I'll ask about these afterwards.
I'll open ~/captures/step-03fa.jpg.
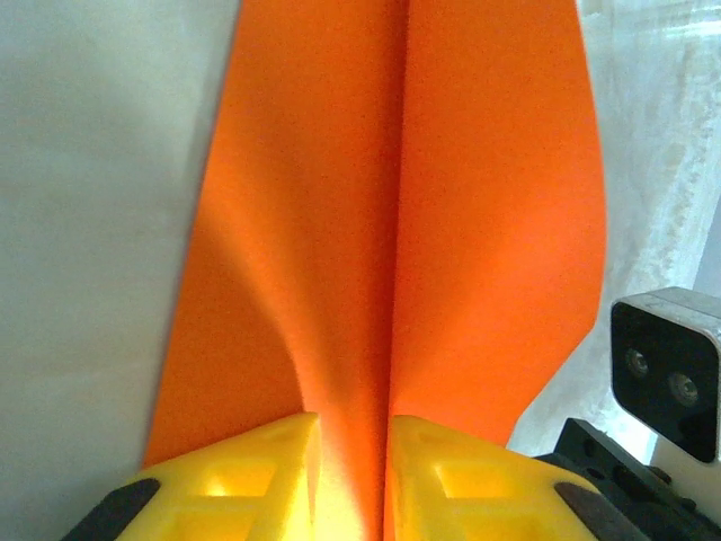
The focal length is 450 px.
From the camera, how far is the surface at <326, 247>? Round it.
Depth: 8cm.
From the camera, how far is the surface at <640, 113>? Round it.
It's about 22cm away.
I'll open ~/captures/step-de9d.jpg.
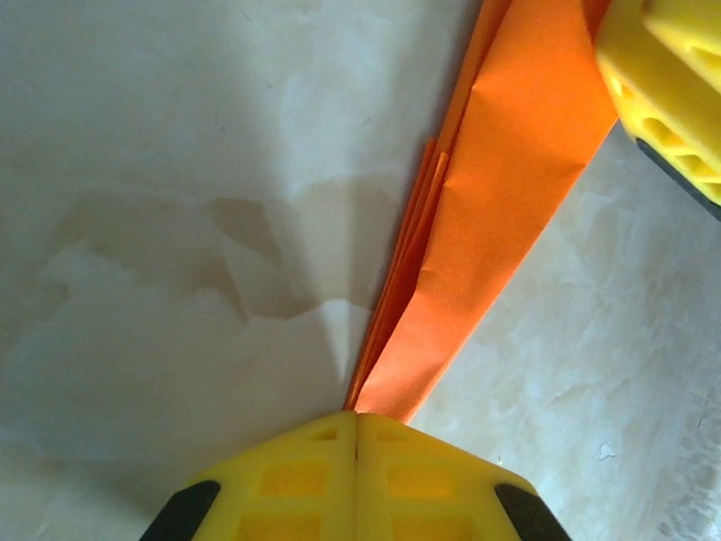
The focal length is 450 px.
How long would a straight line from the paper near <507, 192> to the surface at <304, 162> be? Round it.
About 5cm apart.
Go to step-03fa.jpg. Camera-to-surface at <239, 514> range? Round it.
Its depth is about 6cm.
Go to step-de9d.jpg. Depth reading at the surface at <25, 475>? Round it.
It's about 6cm away.
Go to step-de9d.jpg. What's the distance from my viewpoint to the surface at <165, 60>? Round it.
Estimated at 6cm.
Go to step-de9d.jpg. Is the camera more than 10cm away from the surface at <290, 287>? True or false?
False.
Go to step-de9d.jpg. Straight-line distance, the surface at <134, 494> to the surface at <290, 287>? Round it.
Around 4cm.
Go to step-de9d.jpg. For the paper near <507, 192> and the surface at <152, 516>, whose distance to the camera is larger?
That's the paper near <507, 192>.
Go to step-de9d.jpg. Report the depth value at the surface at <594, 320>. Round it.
15cm.
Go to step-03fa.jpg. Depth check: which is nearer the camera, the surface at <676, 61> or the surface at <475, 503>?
The closer one is the surface at <475, 503>.
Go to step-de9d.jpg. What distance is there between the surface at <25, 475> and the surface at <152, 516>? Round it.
approx 2cm
